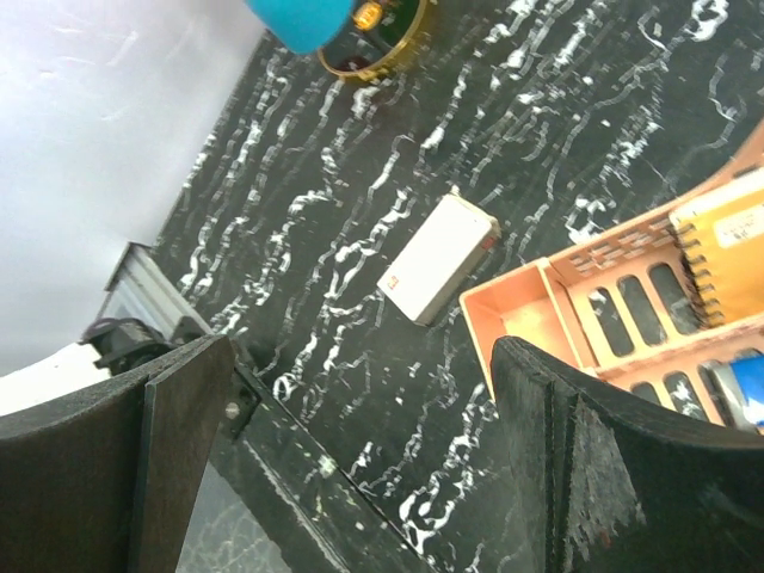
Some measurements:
In the camera's view, shifting the gripper which way, right or left, would widen the sideways gap to the notebook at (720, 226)? -> left
Right or left: which direction should I push the notebook to widen its gap from the photo's centre line? -> right
